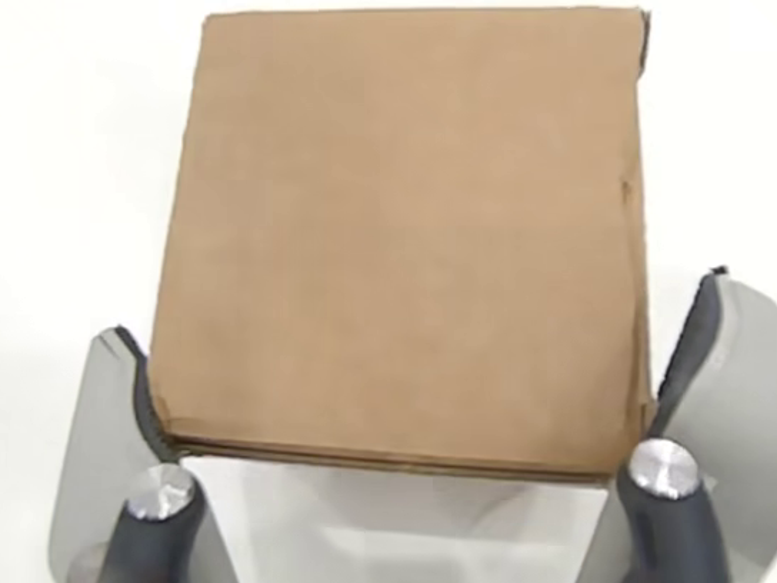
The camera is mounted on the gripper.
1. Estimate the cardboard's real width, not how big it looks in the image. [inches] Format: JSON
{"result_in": 3.1}
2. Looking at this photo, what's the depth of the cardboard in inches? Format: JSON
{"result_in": 4.4}
